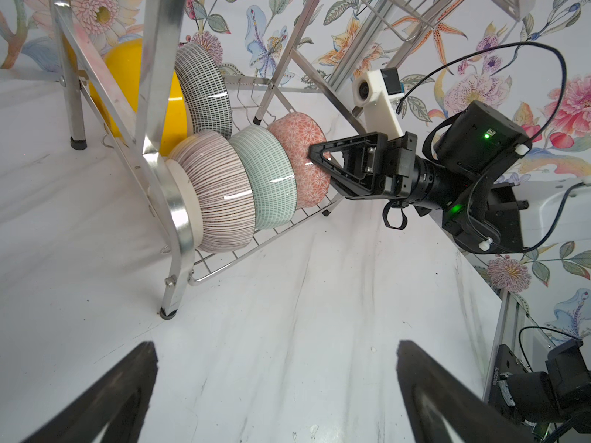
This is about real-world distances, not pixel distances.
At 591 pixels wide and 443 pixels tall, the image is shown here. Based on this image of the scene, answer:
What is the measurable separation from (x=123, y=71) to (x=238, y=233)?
170 mm

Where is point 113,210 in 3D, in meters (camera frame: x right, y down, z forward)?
(-0.214, -0.012, 0.275)

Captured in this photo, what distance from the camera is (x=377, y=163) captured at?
28.6 centimetres

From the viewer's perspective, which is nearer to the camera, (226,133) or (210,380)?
(210,380)

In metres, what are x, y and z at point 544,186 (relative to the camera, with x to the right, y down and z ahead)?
(0.283, -0.037, 0.306)

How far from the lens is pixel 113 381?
70 millimetres

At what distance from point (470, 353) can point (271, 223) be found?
18.28 inches

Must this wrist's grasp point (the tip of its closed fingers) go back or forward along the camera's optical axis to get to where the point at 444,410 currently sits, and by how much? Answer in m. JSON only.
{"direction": "back", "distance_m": 0.020}

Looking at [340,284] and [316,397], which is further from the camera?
[340,284]

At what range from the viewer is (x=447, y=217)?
0.33 metres

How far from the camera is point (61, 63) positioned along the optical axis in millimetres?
220

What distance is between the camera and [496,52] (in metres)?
0.58

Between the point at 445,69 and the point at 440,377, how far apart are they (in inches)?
30.56

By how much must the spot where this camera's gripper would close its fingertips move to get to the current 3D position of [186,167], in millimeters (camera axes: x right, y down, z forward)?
(-80, -89, 96)

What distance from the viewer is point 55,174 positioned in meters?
0.26

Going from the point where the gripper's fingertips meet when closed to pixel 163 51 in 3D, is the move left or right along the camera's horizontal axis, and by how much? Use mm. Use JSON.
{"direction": "left", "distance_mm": 56}

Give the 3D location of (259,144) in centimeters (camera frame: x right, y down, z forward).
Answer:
(-3.6, -7.0, 23.9)

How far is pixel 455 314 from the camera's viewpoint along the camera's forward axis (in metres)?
0.52

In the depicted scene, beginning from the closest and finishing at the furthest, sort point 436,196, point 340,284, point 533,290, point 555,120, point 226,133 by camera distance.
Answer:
point 226,133, point 436,196, point 340,284, point 555,120, point 533,290

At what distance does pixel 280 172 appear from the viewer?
0.784 feet

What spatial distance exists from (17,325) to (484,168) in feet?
1.55

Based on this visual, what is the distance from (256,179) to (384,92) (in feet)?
0.61

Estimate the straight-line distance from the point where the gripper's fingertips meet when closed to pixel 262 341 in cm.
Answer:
21.7

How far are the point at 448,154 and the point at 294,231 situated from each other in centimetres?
22.8

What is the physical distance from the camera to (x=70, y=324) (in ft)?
0.69

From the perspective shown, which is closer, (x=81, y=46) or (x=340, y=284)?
(x=81, y=46)

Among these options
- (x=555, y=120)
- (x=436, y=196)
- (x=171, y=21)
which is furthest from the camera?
(x=555, y=120)
